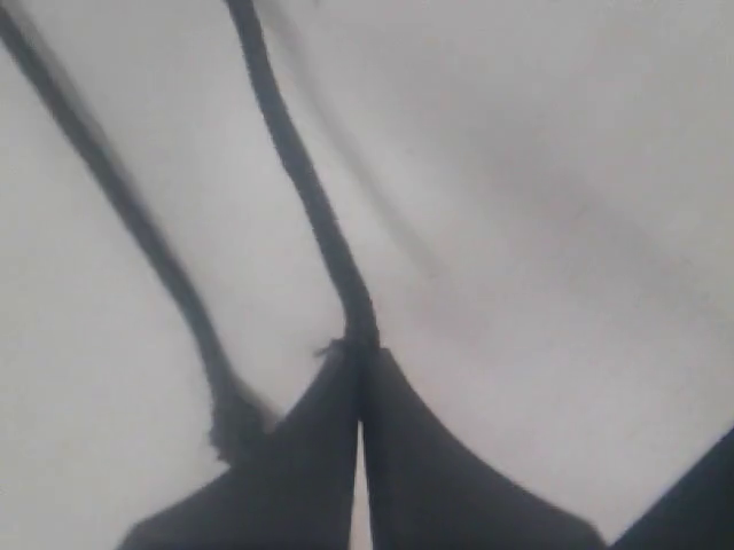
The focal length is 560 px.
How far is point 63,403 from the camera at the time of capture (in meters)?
0.138

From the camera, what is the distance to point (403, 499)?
0.063 metres

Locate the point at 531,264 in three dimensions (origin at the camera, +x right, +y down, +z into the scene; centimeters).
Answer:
(3.8, 0.3, 12.9)

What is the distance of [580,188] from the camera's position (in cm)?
12.7

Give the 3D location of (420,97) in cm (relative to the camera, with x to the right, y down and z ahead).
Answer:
(1.2, -3.4, 12.6)

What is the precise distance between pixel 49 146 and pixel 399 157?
0.080m

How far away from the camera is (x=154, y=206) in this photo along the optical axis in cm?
13.2

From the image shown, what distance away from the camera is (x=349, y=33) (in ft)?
0.414

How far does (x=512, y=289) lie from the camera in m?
0.130

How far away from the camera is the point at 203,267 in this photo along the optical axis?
13.3 cm

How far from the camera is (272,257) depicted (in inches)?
5.19

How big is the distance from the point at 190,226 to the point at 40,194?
0.034m

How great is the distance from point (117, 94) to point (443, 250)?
0.082m

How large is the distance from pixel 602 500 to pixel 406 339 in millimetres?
61

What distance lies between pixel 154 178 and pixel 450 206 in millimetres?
69

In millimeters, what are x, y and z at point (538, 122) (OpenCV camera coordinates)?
(39, -28, 126)

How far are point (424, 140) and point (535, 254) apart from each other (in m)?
0.036

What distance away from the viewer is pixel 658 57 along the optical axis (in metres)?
0.124
